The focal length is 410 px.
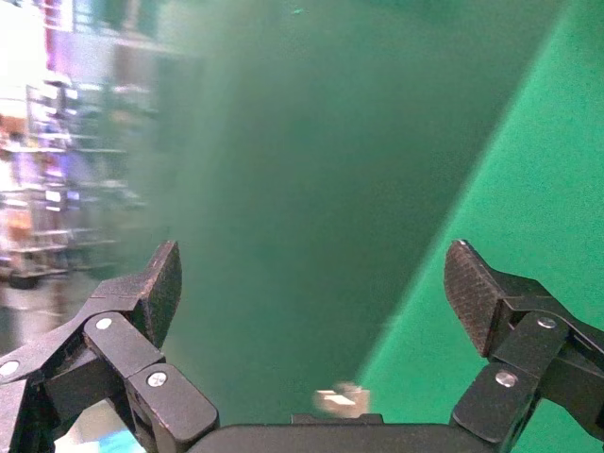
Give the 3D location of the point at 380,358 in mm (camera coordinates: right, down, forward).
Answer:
(68, 114, 355)

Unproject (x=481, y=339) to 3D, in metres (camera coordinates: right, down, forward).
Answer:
(0.057, 0.036, 0.132)

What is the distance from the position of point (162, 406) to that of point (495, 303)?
9.5cm

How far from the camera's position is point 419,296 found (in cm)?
31.8

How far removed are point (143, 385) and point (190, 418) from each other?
0.014 m

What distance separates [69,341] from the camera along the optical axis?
0.100 metres

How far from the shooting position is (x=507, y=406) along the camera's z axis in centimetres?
7.8

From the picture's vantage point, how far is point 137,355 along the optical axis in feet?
0.299

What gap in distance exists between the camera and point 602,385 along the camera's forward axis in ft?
0.315

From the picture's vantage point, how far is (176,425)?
74mm

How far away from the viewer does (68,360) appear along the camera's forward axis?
97mm

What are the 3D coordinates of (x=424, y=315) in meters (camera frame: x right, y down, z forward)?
(0.093, 0.069, 0.317)

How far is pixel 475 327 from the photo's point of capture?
13.5 cm

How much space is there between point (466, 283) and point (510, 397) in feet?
0.210

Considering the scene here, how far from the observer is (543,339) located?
0.099 metres

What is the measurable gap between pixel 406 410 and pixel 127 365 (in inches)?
12.17
